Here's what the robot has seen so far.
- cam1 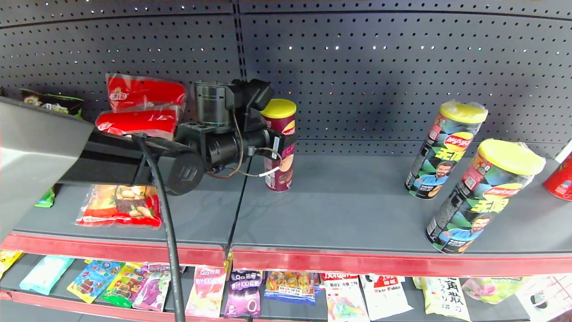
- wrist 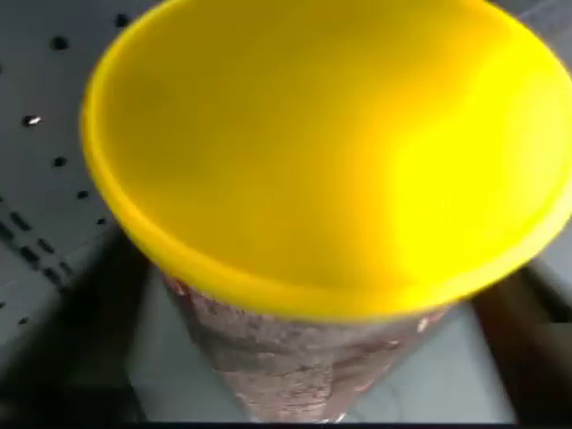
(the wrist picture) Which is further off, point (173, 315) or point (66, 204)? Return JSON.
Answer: {"result": "point (173, 315)"}
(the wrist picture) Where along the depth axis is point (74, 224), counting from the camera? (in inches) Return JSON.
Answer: {"result_in": 8.6}
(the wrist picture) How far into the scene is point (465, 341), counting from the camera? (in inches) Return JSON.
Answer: {"result_in": 9.6}
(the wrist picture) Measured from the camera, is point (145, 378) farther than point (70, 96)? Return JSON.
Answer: {"result": true}
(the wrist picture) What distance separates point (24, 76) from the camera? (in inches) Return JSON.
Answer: {"result_in": 6.0}
